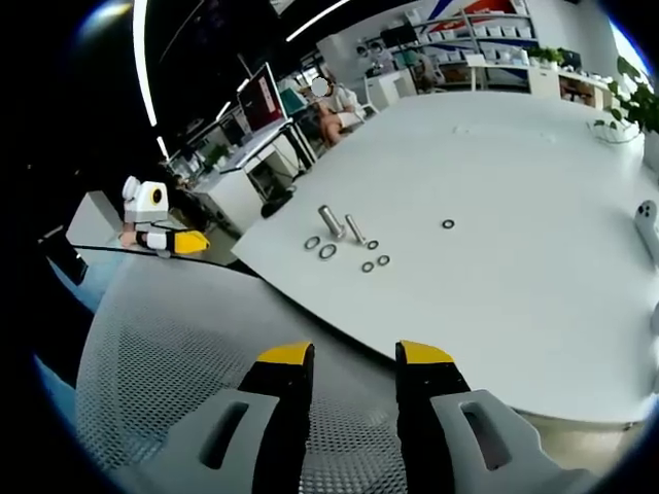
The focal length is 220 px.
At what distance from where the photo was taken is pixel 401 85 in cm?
310.5

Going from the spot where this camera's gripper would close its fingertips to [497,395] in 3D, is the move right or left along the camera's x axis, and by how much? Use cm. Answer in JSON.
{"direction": "right", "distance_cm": 14.4}

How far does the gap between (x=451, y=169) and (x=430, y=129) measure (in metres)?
0.25

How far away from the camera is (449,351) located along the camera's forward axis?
7.61 inches

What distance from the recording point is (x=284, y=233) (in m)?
0.49

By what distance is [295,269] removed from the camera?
39.1 cm

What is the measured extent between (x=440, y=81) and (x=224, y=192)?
4275mm

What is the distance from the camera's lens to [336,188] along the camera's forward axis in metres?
0.52

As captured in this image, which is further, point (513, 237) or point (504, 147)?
point (504, 147)

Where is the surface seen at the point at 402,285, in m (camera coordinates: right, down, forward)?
(0.080, 0.049, 0.275)

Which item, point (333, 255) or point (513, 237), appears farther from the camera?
point (333, 255)

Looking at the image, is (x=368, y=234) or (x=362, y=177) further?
(x=362, y=177)

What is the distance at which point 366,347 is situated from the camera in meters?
0.25

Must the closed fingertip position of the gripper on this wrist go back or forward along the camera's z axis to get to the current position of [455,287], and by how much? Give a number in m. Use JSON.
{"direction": "forward", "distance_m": 0.109}

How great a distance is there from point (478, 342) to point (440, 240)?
0.16 meters

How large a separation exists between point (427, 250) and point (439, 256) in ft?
0.07

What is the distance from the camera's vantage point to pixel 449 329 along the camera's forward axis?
0.21 metres

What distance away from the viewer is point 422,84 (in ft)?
10.14

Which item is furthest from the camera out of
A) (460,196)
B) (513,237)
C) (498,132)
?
(498,132)

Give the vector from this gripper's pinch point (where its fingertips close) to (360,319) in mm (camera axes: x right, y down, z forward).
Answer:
(15, 37, 141)

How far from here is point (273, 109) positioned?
2.178ft

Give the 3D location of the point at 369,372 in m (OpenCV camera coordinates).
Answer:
(0.033, 0.144, 0.221)

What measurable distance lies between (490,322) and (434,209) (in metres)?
0.21

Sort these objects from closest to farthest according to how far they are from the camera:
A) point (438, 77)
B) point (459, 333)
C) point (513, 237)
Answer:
point (459, 333)
point (513, 237)
point (438, 77)

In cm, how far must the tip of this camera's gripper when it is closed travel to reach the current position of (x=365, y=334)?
13.7

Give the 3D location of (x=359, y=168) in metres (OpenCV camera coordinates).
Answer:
(0.050, -0.209, 0.541)

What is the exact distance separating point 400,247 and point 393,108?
83.3 cm
